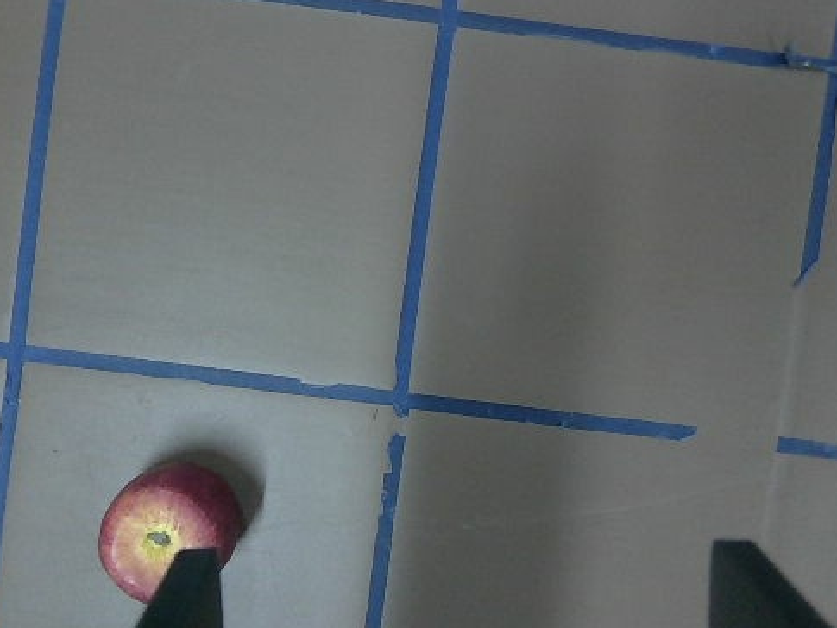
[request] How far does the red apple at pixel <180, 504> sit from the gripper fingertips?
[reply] 31.4cm
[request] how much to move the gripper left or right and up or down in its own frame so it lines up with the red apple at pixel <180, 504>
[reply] left 13.3cm, then down 9.9cm
